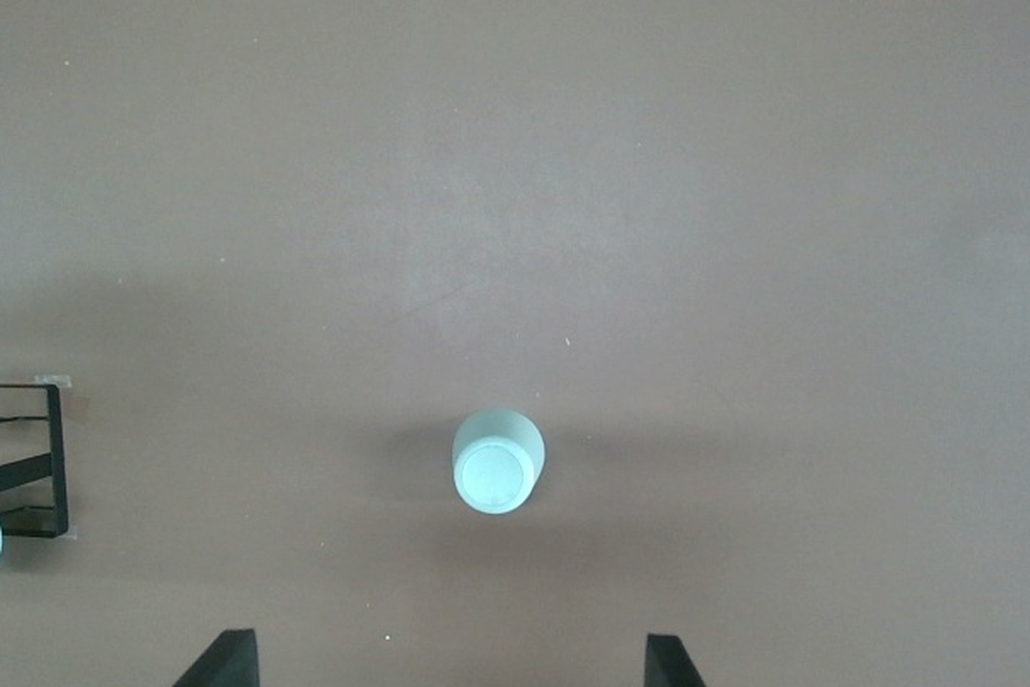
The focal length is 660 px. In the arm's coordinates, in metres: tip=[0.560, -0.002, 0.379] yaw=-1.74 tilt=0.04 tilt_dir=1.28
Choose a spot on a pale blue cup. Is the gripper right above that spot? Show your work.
Pale blue cup: pixel (500, 442)
Going straight down, the gripper lands at: (501, 448)
Gap right in the image ≈ -0.001 m
Gap up in the image ≈ 0.004 m
Image right, in the arm's axes = (cos(yaw), sin(yaw)) = (cos(-1.74), sin(-1.74)) = (-0.168, -0.986)
Image up, in the arm's axes = (-sin(yaw), cos(yaw)) = (0.986, -0.168)
Move = gap right * image right + gap up * image up = -0.001 * (-0.168, -0.986) + 0.004 * (0.986, -0.168) = (0.004, 0.000) m
New position = tip + move = (0.560, -0.002) + (0.004, 0.000) = (0.564, -0.002) m
Length of the move = sqrt(0.004^2 + 0.000^2) = 0.004 m
Lined up (within 0.02 m)? 0.004 < 0.02, so yes
